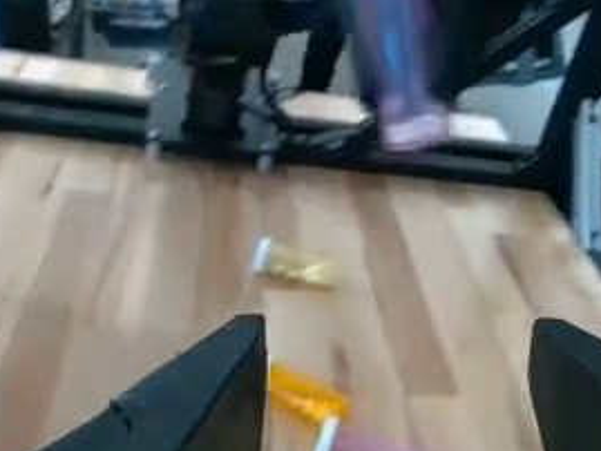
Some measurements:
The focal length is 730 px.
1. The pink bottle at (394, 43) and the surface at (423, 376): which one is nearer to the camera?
Closer: the pink bottle at (394, 43)
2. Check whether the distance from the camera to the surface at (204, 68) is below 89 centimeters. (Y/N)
Y.
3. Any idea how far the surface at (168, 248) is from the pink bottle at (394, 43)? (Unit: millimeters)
It comes to 370 millimeters.
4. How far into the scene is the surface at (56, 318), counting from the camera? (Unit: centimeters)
I'd estimate 49.7 centimeters.
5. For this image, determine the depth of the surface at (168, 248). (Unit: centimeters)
That's 58.2 centimeters.
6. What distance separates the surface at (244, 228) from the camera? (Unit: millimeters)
About 624 millimeters from the camera.
